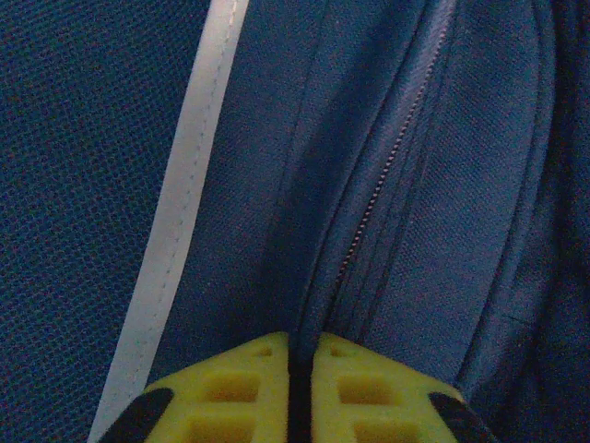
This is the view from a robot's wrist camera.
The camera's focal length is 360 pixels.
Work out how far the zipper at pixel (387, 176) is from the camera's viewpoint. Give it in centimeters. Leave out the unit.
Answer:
8.5
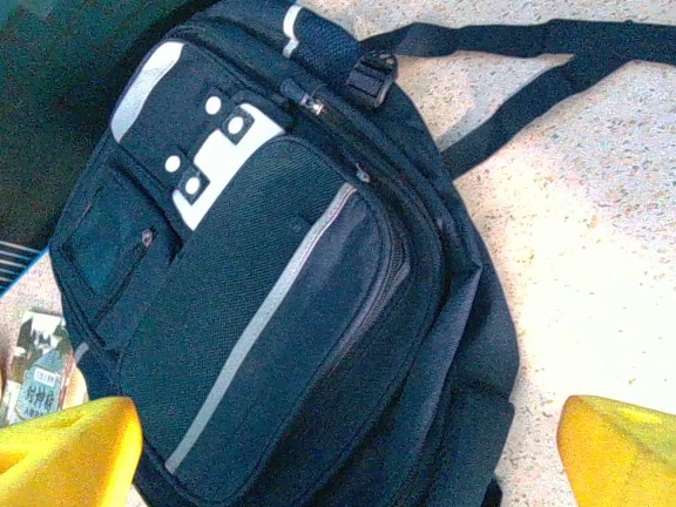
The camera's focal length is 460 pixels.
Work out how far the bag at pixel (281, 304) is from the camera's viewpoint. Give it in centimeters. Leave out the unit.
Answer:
28.1
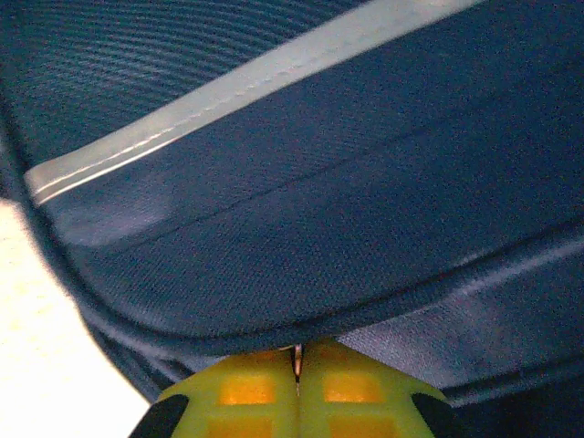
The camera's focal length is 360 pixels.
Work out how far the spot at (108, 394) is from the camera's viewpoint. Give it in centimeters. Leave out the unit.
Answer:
17.7
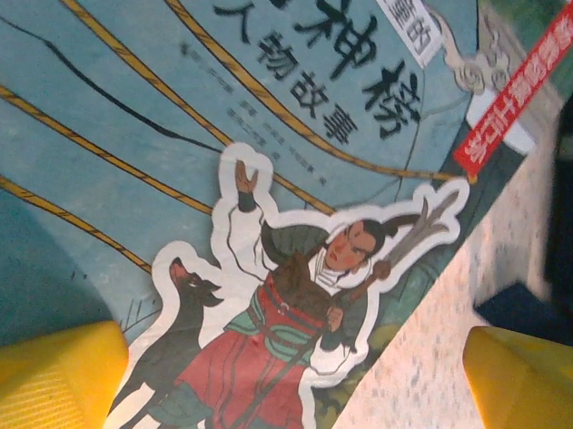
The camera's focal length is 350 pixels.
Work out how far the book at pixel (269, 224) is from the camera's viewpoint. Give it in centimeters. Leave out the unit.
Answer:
10.3
